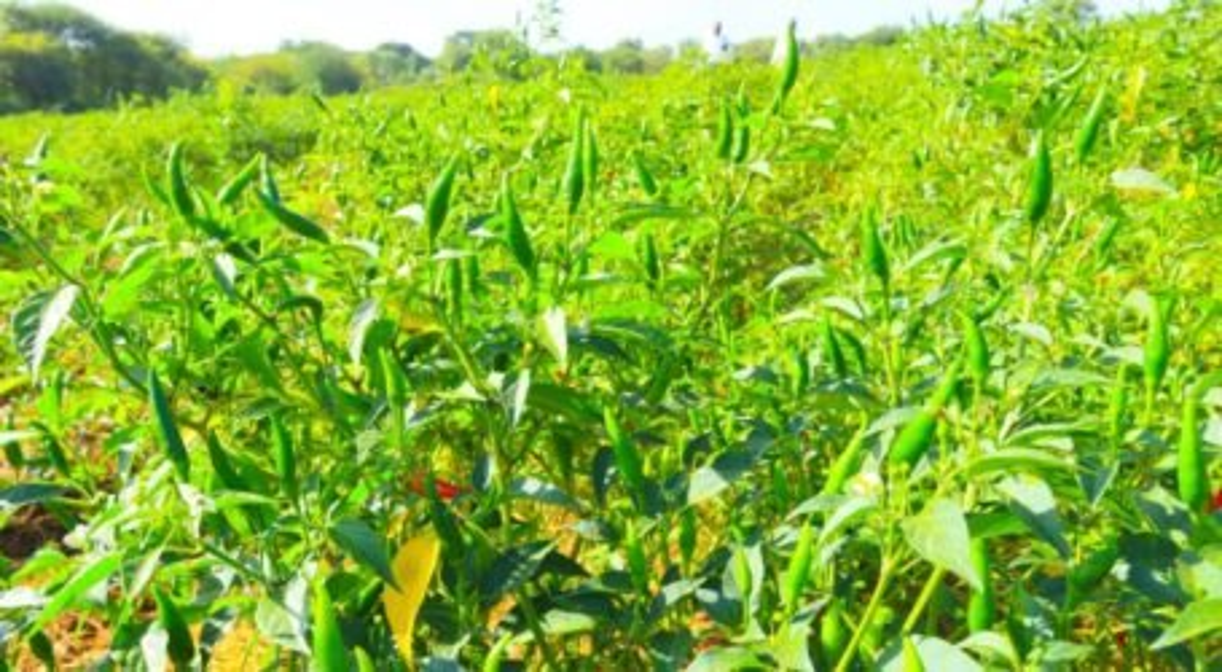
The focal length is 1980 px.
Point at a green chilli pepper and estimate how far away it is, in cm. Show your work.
Location: (1191, 458)
Edges: (1188, 391), (1193, 512)
Apparent span = √((1193 − 1188)² + (512 − 391)²) = 121 px
Actual span ≈ 6.2 cm
Distance = focal length × actual span / apparent span = 1980 × 6.2 / 121 = 101.5 cm
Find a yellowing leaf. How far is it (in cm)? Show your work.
Location: (412, 587)
Edges: (404, 659), (428, 530)
Apparent span = √((428 − 404)² + (659 − 530)²) = 131 px
Actual span ≈ 7.6 cm
Distance = focal length × actual span / apparent span = 1980 × 7.6 / 131 = 114.9 cm
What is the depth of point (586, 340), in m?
1.229
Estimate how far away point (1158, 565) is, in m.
1.084
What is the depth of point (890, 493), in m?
1.040
